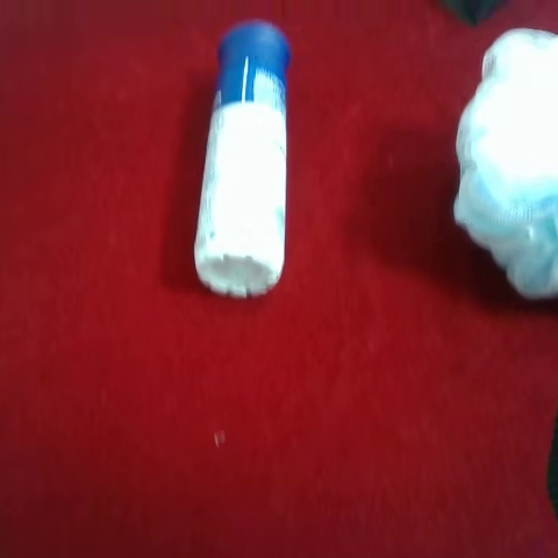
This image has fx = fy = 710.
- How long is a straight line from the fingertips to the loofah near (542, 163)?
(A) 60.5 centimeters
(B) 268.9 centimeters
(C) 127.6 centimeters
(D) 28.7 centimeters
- D
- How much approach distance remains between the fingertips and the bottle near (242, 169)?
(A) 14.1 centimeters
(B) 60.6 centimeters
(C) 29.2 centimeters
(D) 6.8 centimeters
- C
